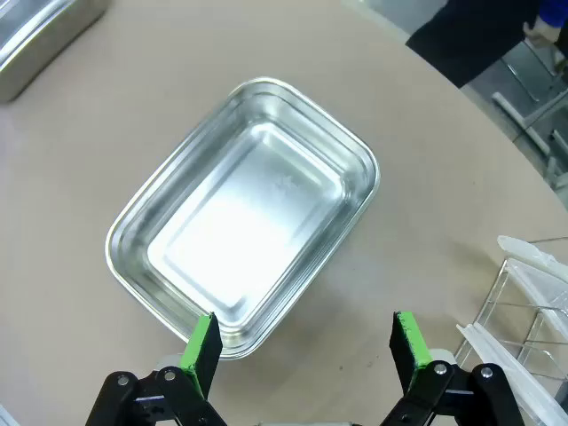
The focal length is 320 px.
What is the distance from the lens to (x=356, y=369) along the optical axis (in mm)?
250

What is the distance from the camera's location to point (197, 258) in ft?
0.824

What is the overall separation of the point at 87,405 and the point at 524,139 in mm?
1988

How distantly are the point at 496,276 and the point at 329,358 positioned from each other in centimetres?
19.3

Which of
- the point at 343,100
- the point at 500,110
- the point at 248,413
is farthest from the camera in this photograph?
the point at 500,110

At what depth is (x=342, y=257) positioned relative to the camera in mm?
266

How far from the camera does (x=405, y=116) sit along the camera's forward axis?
29.7 centimetres

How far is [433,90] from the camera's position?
30.9cm

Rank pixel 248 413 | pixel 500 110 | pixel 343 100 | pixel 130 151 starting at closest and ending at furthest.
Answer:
pixel 248 413
pixel 130 151
pixel 343 100
pixel 500 110

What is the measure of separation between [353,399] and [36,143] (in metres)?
0.390

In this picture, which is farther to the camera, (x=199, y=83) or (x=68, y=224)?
(x=199, y=83)

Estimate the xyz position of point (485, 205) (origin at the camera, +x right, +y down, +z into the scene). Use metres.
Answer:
(0.211, -0.016, 0.292)

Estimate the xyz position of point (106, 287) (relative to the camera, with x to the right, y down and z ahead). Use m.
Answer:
(-0.150, 0.056, 0.241)

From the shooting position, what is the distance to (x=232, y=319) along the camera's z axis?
0.246 m

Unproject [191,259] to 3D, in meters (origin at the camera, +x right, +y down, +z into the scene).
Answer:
(-0.075, 0.031, 0.251)

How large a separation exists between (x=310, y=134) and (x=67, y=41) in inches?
11.91

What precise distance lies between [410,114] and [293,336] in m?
0.240

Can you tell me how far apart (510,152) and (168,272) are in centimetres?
38.8

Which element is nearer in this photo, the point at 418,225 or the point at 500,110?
the point at 418,225

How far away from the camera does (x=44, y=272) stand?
9.23 inches

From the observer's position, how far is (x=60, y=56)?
0.885 feet

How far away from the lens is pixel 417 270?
0.271 metres

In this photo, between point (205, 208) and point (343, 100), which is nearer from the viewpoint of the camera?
point (205, 208)
